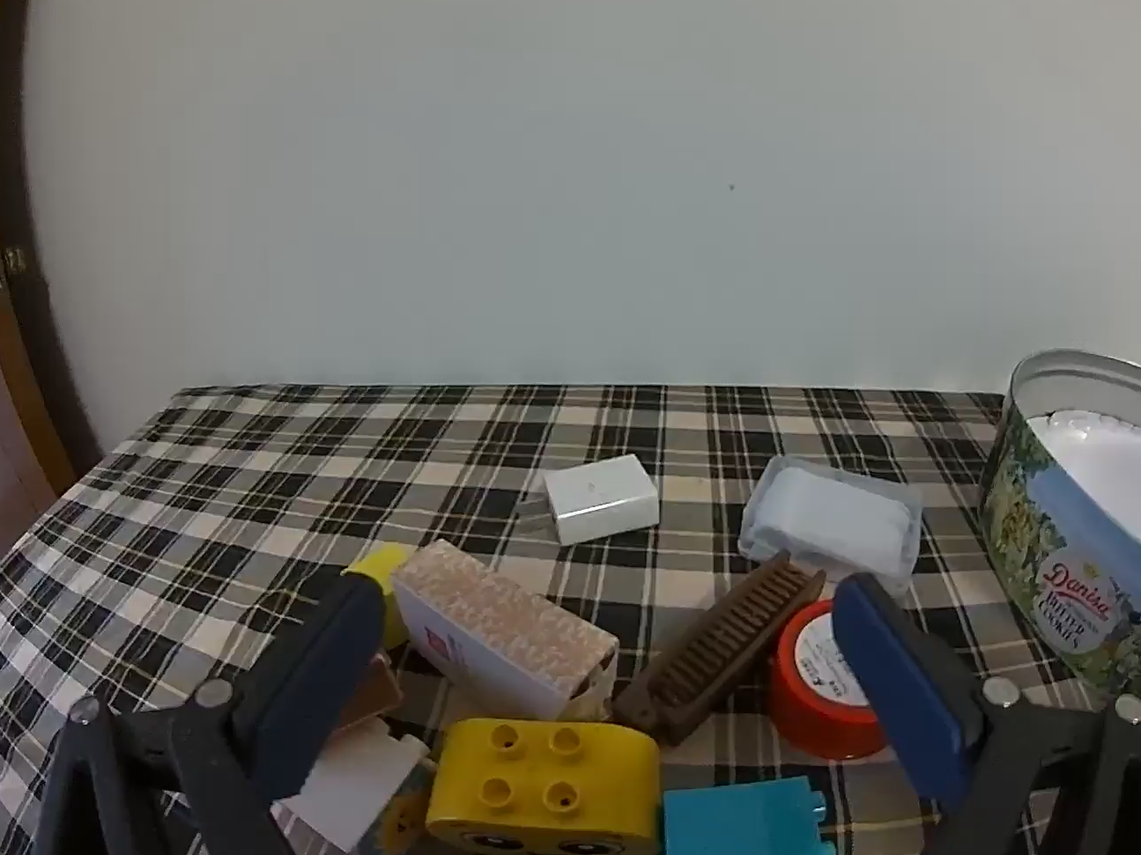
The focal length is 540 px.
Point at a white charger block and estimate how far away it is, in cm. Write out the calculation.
Position in the image: (603, 498)
Edges: (549, 511), (656, 486)
Span in pixels = √((656 - 549)² + (511 - 486)²) = 110 px
Physical span ≈ 5.0 cm
Distance from the camera = focal length × physical span / span in pixels = 540 × 5.0 / 110 = 24.5 cm
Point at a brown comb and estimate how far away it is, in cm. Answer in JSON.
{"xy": [724, 646], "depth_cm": 17.3}
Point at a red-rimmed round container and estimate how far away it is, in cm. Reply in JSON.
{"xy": [821, 690], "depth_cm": 14.3}
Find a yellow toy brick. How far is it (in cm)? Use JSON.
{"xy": [548, 787], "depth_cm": 10.5}
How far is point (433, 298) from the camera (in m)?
0.37
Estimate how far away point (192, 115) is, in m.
0.31
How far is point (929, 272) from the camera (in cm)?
32.0
